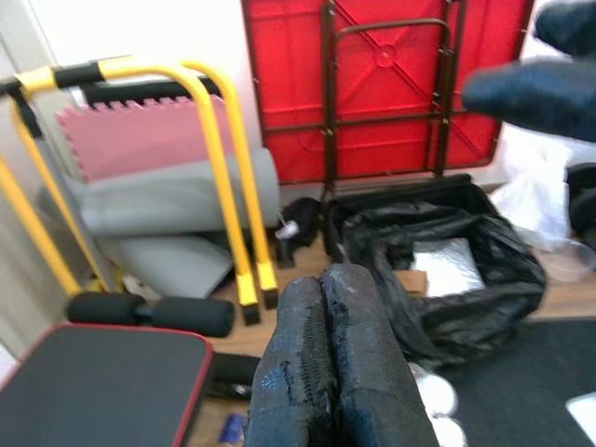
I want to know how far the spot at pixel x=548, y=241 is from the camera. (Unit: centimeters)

It's about 128.3 centimeters away.

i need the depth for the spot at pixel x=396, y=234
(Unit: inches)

Around 43.6 inches.

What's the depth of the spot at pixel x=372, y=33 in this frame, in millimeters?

That's 1139 millimeters.

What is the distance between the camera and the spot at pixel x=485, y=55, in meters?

It's about 1.211 meters away.

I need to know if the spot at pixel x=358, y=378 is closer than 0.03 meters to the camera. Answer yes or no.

No.

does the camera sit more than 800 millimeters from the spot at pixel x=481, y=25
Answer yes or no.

Yes.

